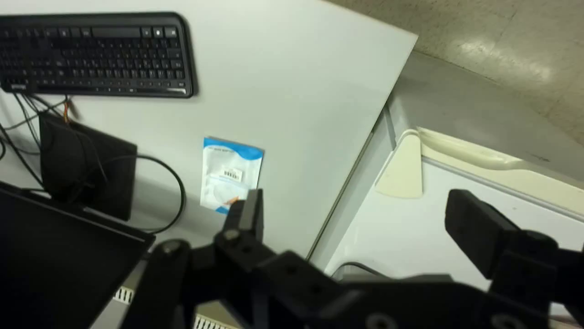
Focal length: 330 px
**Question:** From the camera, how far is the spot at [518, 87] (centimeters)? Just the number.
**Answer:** 123.8

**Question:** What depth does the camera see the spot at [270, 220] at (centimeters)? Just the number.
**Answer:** 88.1

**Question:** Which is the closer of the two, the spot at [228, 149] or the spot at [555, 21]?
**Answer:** spot at [228, 149]

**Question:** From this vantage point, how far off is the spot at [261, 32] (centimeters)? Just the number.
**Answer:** 66.0

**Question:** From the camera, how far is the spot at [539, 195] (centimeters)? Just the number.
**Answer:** 51.8

